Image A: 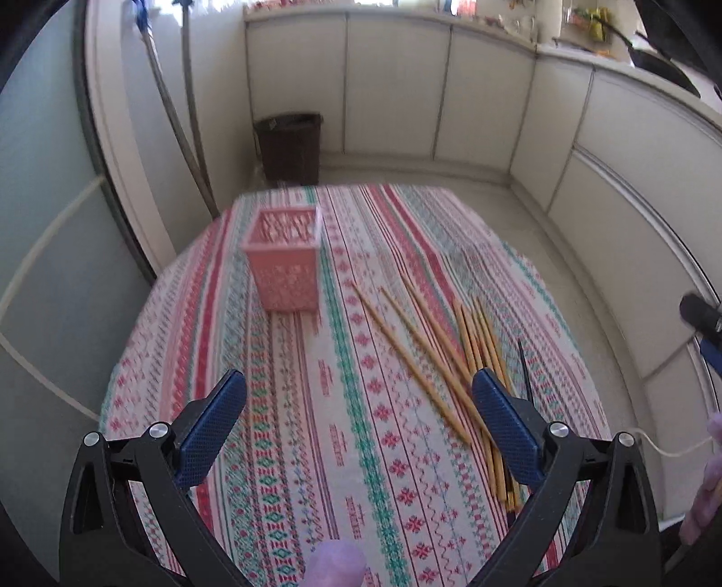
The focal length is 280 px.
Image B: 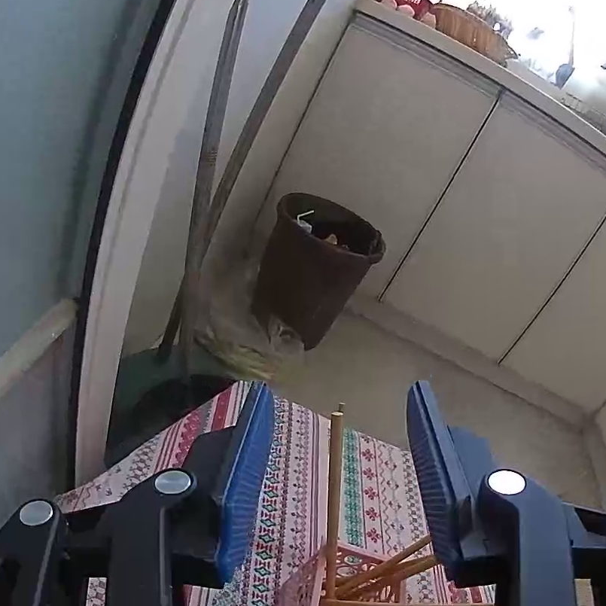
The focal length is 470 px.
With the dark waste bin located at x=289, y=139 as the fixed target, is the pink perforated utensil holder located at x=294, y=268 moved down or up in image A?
Up
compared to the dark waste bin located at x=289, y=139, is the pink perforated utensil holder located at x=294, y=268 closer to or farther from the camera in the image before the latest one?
Closer
